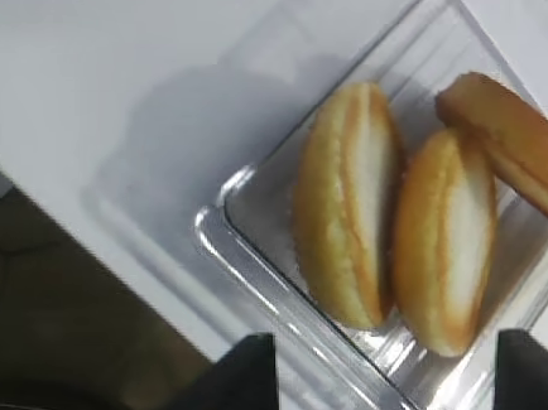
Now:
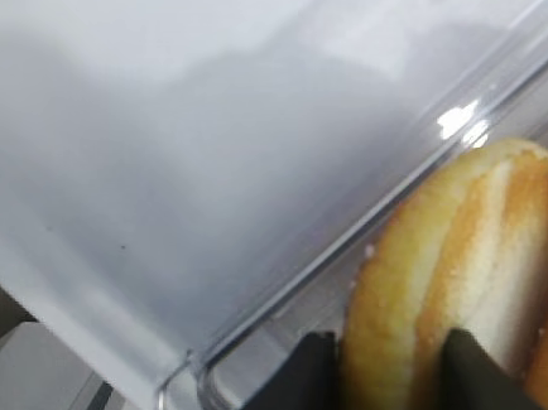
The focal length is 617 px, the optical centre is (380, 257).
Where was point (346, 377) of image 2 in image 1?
[309, 176]
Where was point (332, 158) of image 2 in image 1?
[261, 130]
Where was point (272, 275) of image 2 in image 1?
[232, 202]
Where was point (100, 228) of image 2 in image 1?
[123, 175]
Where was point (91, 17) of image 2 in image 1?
[114, 50]
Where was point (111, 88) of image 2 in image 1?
[127, 90]
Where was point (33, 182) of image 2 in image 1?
[81, 146]
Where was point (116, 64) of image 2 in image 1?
[130, 76]
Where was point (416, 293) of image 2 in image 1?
[336, 130]
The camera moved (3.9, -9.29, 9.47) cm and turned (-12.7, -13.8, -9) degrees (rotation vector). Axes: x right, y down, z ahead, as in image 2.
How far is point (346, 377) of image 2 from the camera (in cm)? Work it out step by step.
In image 1: (309, 176)
Lens distortion: small
Corrected for the turn = (309, 176) rotated by (12.7, 13.8, 9) degrees = (484, 31)
Parallax in y = 31 - 377 = -346 px
Pixels from centre = 31 - 257 = -226 px
Depth = (focal length * move down - pixels from centre * move ahead) / parallax = (617 * (-9.29) - (-226) * 9.47) / (-346) = (-5731.93 - (-2140.22)) / (-346) = -3591.71 / (-346) = 10.4 cm
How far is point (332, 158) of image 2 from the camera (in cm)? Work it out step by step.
In image 1: (261, 130)
Lens distortion: small
Corrected for the turn = (261, 130) rotated by (12.7, 13.8, 9) degrees = (442, -26)
Parallax in y = -26 - 158 = -184 px
Pixels from centre = -26 - 257 = -283 px
Depth = (focal length * move down - pixels from centre * move ahead) / parallax = (617 * (-9.29) - (-283) * 9.47) / (-184) = (-5731.93 - (-2680.01)) / (-184) = -3051.92 / (-184) = 16.6 cm
